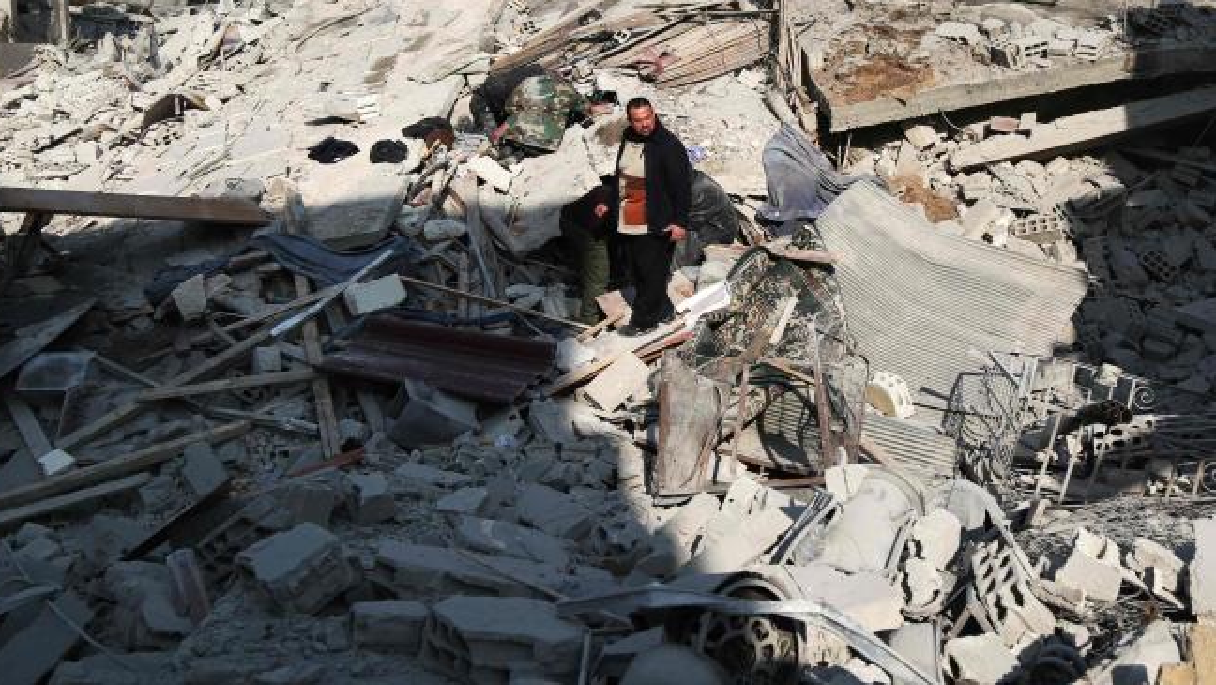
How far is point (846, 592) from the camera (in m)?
3.68
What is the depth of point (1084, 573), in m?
3.86
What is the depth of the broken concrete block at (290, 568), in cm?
360.4
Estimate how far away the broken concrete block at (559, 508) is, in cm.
482.8
